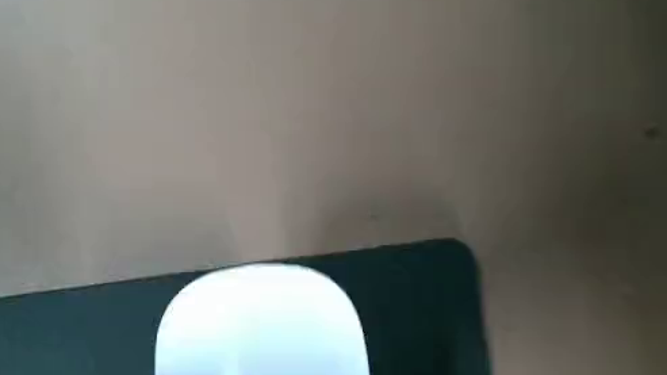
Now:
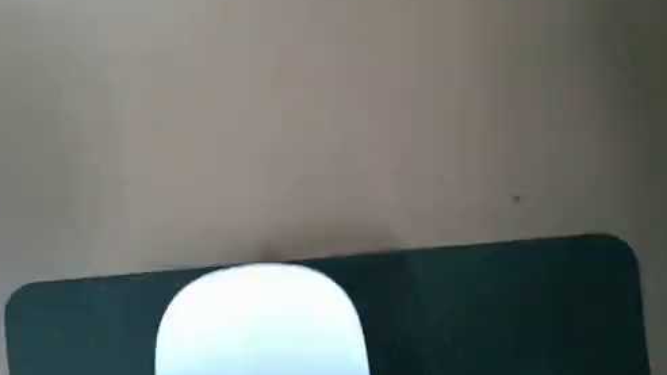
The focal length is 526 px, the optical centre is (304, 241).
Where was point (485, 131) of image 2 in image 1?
[339, 163]
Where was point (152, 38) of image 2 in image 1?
[60, 97]
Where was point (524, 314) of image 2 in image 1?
[378, 313]
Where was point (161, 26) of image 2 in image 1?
[67, 86]
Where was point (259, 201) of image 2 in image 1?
[159, 230]
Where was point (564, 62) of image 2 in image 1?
[402, 102]
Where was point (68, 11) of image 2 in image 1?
out of view
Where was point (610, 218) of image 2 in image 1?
[444, 230]
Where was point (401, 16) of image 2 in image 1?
[265, 68]
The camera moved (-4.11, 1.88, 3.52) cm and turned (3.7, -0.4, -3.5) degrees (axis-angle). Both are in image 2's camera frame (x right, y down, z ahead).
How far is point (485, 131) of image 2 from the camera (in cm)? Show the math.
Same point in image 1: (339, 163)
Lens distortion: small
Corrected for the turn = (339, 163) rotated by (-3.7, 0.4, 3.5) degrees = (346, 200)
Shift in x = 346 - 485 = -139 px
Pixels from centre = 346 - 304 = 42 px
Depth = (focal length * move right - pixels from centre * move ahead) / shift = (526 * (-4.11) - 42 * 3.52) / (-139) = (-2161.86 - 147.84) / (-139) = -2309.7 / (-139) = 16.6 cm
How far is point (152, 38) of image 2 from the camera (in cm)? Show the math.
Same point in image 1: (60, 97)
Lens distortion: small
Corrected for the turn = (60, 97) rotated by (-3.7, 0.4, 3.5) degrees = (76, 119)
Shift in y = 119 - 38 = 81 px
Pixels from centre = 119 - 241 = -122 px
Depth = (focal length * move down - pixels from centre * move ahead) / shift = (526 * 1.88 - (-122) * 3.52) / 81 = (988.88 - (-429.44)) / 81 = 1418.32 / 81 = 17.5 cm
